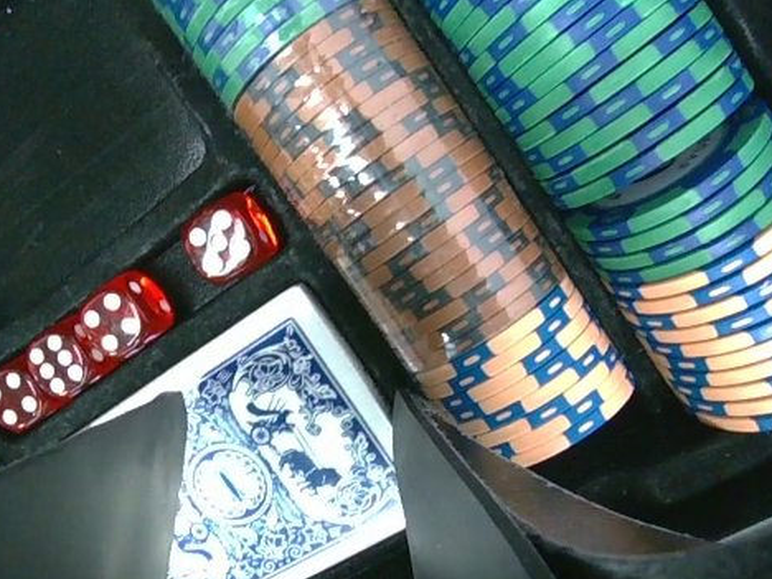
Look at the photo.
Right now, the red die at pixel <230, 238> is four centimetres from the gripper tips.
